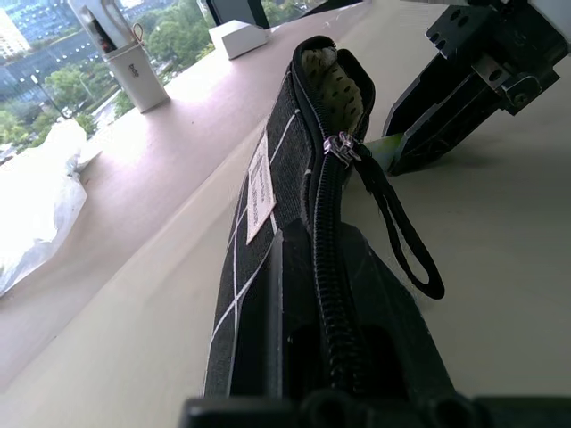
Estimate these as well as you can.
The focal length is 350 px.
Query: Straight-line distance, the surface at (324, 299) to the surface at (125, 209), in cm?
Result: 27.4 cm
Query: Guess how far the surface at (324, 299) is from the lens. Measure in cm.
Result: 6.4 cm
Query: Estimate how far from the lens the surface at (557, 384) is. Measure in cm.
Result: 10.5 cm
